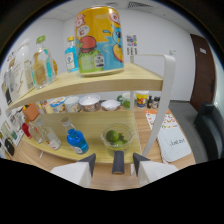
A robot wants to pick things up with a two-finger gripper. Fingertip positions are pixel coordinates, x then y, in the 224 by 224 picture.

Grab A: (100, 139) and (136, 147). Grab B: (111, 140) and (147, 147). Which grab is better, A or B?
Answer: A

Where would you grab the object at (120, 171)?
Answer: [[98, 145], [137, 148]]

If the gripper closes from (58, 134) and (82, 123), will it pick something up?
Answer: Yes

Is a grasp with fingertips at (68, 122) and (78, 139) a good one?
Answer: Yes

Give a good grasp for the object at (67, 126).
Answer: [[59, 137], [83, 126]]

